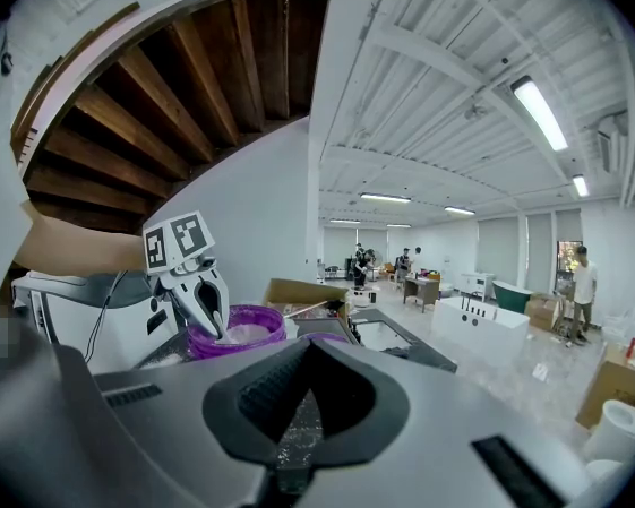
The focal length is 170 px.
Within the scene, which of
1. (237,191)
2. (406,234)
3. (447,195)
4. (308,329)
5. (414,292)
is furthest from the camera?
(406,234)

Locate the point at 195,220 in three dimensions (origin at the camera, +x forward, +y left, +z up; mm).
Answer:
(220, 183, 52)

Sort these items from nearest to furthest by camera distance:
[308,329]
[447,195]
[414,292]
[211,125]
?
[308,329] → [211,125] → [447,195] → [414,292]

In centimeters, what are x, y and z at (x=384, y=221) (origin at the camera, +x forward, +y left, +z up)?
(493.6, -201.4, 98.8)

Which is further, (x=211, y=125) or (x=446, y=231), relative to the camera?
(x=446, y=231)

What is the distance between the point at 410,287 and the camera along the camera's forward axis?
430.8cm

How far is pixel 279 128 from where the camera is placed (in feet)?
4.640

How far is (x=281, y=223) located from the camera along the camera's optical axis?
1.558 m

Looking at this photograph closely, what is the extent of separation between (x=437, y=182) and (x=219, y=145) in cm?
373.8

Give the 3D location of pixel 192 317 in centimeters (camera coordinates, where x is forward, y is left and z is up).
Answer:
(20.7, 18.2, -9.3)

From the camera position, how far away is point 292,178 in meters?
1.551

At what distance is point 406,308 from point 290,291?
3.839 meters

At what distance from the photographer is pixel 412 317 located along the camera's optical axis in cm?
332.9

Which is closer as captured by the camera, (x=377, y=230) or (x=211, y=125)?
(x=211, y=125)

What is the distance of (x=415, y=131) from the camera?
5.509ft

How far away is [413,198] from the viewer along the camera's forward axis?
390.7 cm

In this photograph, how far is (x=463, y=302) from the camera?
2213 millimetres

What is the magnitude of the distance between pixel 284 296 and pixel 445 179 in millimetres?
3371

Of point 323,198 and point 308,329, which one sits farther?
point 323,198

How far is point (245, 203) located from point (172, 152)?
0.764m

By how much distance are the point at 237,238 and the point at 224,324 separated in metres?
1.388

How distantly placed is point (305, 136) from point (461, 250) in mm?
5249

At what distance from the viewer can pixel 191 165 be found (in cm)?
128.0
